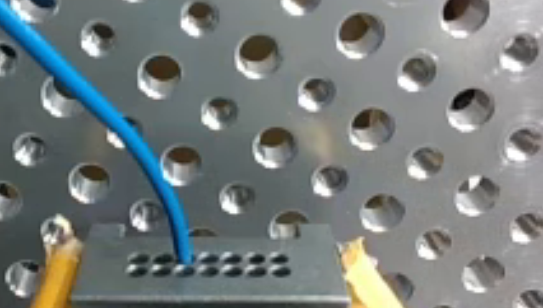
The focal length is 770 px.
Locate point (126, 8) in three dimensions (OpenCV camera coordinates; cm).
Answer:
(-2.8, -2.8, 14.7)

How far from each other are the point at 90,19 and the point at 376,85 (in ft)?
0.192

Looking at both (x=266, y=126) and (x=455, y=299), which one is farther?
(x=455, y=299)

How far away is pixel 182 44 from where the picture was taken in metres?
0.151

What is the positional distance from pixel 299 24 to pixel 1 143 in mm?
66

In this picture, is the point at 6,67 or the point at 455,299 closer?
the point at 6,67

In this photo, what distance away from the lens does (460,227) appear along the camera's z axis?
17.3 centimetres

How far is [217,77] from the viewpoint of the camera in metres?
0.154

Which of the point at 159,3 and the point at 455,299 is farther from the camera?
the point at 455,299

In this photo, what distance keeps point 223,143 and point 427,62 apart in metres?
0.044

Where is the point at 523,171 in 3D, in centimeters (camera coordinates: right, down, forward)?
(5.3, 0.4, 17.0)

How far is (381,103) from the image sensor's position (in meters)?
0.160

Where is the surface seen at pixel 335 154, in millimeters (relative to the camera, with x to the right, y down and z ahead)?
(13, 0, 163)

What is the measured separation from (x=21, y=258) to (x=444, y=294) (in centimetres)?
9.6

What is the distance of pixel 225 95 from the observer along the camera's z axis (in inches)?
6.12

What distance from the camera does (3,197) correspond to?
6.51 inches

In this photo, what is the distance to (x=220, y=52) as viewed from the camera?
0.500 ft

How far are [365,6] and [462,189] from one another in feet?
0.165

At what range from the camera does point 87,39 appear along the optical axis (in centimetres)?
14.8

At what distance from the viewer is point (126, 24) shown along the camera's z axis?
14.8 cm

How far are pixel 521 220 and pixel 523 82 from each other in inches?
1.30
